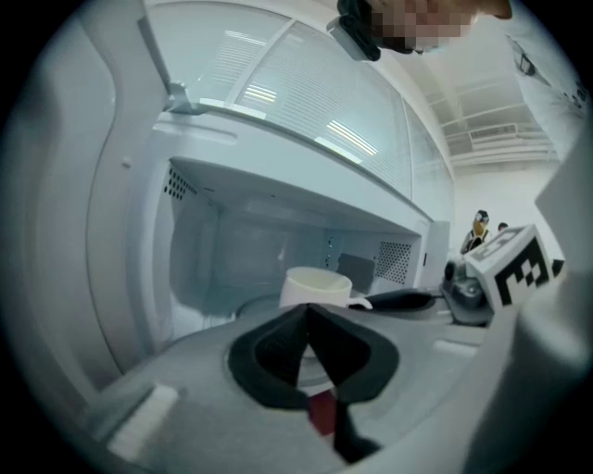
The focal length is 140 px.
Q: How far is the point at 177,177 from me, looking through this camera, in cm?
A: 7
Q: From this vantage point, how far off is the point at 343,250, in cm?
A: 33
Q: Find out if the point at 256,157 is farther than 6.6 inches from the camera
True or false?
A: False.
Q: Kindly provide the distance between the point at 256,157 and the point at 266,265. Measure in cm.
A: 30
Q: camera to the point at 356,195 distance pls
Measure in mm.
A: 105
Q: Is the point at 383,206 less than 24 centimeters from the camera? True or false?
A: True.
